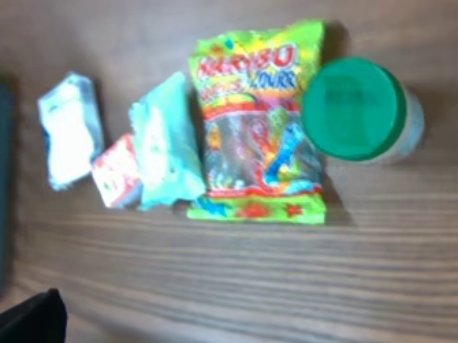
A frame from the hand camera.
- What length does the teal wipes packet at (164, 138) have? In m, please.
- Around 0.114 m, longest side.
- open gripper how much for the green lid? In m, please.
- About 0.066 m across.
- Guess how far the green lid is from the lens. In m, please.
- Its depth is about 0.281 m.
